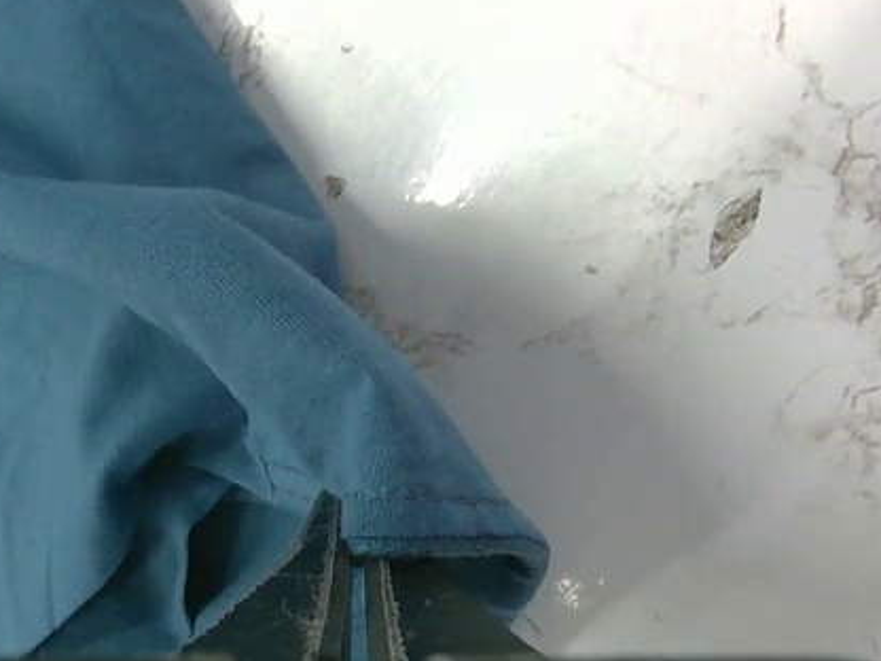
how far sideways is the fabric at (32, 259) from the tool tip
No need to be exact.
8 cm to the left.
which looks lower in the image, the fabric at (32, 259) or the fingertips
The fingertips.
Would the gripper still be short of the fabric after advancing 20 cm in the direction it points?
No.
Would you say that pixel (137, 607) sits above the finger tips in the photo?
No.
